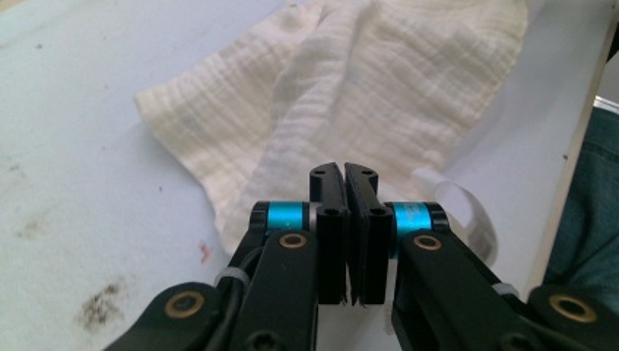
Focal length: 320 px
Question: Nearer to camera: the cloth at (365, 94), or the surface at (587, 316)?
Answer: surface at (587, 316)

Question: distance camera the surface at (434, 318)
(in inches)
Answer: 2.2

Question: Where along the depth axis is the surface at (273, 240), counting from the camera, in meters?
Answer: 0.072

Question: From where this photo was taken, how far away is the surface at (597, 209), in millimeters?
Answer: 272

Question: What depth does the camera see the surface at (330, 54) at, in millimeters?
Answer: 179

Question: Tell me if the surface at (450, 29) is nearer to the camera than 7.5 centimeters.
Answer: no

